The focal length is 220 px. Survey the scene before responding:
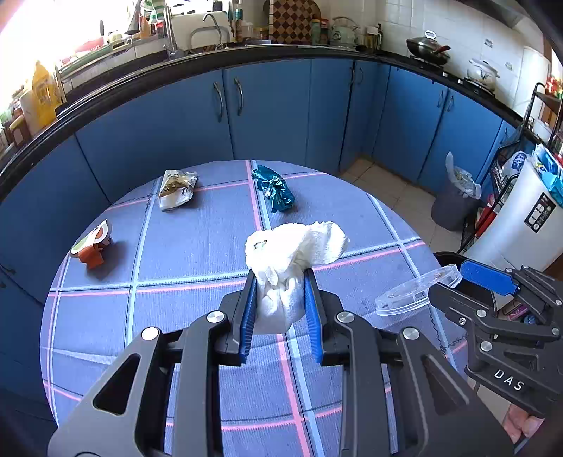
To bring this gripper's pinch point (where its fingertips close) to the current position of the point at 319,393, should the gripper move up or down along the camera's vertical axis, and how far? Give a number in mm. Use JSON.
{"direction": "down", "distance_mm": 111}

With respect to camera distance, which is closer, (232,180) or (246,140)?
(232,180)

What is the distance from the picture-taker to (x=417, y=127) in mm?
1043

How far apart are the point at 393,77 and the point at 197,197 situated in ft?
4.371

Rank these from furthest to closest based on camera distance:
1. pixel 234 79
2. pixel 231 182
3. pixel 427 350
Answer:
pixel 234 79 > pixel 231 182 > pixel 427 350

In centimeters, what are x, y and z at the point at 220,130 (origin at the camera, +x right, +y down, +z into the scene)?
(-16.4, -25.6, 53.1)

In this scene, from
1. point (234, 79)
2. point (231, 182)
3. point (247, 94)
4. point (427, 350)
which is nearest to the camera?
point (427, 350)

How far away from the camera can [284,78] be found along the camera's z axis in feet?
1.900

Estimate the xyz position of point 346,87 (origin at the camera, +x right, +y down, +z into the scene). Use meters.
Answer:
(0.318, -0.668, 0.863)

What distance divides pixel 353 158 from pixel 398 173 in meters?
0.354

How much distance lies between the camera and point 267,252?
0.113m

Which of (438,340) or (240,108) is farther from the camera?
(240,108)

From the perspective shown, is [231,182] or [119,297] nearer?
[119,297]

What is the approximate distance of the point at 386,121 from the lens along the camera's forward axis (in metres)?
1.175

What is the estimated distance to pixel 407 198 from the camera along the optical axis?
1.220 meters

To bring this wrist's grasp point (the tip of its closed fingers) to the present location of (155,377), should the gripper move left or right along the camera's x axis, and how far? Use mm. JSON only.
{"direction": "left", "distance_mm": 40}

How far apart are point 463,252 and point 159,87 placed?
135.5cm

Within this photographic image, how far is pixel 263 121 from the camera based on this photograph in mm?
629

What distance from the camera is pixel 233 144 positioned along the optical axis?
598mm

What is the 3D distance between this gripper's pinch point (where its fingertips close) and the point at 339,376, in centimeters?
11.6

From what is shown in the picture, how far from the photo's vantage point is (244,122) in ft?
1.887

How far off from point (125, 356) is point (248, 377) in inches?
5.57

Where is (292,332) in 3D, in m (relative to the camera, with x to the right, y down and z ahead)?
(0.010, 0.100, 0.185)

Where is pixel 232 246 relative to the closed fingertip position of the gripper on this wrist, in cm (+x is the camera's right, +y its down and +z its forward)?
(-5.6, -1.0, 11.8)

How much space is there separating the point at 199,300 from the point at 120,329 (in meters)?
0.106

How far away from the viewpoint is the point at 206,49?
0.681 meters

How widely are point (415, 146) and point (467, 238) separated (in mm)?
664
